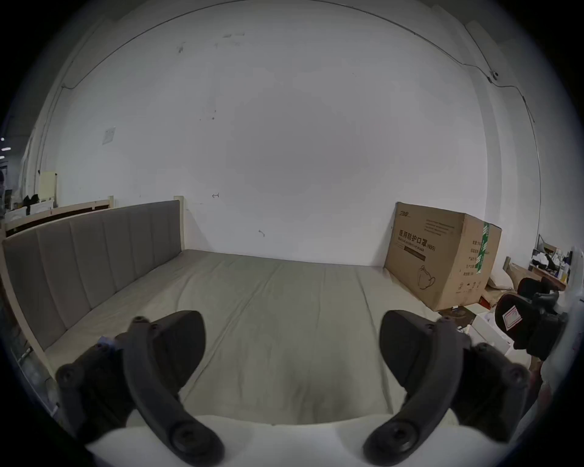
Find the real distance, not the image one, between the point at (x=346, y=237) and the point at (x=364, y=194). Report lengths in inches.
12.6 inches
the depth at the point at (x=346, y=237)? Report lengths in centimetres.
114.6 centimetres
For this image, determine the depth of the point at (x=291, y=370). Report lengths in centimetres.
36.1 centimetres
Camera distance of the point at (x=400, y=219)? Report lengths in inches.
41.2 inches
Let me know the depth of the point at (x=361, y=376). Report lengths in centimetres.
33.8 centimetres
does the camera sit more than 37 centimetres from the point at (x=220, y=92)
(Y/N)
Y
